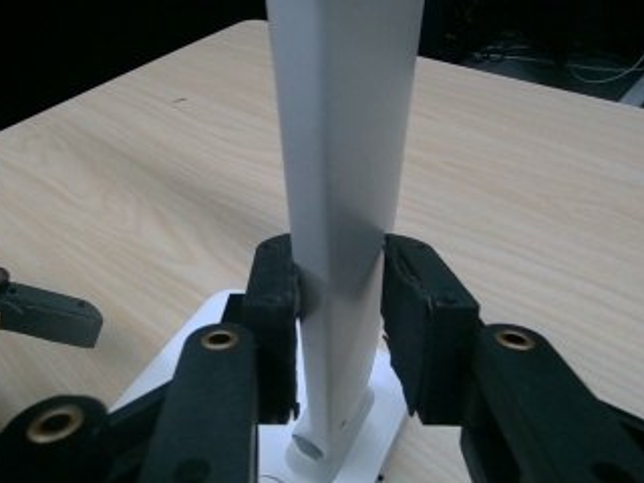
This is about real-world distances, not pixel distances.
Distance of pixel (x=562, y=29) relative to pixel (x=614, y=51)? A rough figure will do.

28 centimetres.

Where along the depth axis is pixel (x=17, y=157), counting from the camera? A rough figure will do.

38 centimetres.

Need depth of pixel (x=614, y=51) from the camera. A rough figure will do.

180 centimetres.

Say how far pixel (x=113, y=423) is from pixel (x=43, y=129). A rough figure will do.

45 centimetres.

